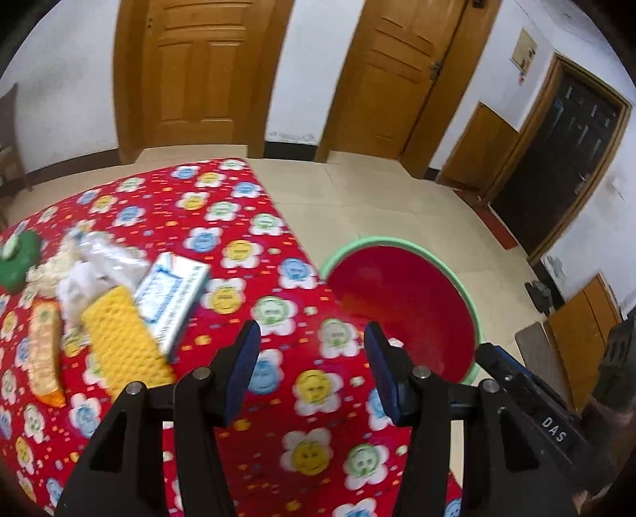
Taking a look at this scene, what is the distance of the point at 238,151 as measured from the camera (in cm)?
144.3

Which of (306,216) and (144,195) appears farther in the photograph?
(306,216)

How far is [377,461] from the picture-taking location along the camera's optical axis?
0.14 metres

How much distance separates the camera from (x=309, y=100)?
1.21 meters

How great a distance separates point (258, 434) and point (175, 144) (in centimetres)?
179.4

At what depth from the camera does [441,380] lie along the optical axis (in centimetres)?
6.8

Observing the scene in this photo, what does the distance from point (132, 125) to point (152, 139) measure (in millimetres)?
220

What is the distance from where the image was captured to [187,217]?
25.1 cm

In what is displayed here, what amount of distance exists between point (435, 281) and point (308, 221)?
876mm

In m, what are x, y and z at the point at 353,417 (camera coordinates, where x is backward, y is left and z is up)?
(-0.158, -0.029, -0.117)

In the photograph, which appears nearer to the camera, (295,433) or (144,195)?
(295,433)

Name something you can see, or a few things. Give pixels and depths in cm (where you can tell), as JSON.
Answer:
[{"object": "blue-and-white box", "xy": [171, 298], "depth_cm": 16.6}, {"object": "yellow foam net", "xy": [119, 338]}, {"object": "orange wrapper", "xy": [43, 350]}, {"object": "bin", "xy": [397, 241], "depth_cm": 34.6}, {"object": "red flowered tablecloth", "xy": [222, 207], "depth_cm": 27.4}]

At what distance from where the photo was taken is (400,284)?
1.297 ft

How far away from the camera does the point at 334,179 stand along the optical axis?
58.31 inches

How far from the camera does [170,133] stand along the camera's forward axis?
1.27m

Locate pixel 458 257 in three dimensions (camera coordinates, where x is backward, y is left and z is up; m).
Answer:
(-1.319, -0.877, 0.037)

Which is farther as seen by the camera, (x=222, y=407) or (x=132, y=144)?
(x=132, y=144)

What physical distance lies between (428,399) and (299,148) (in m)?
1.61
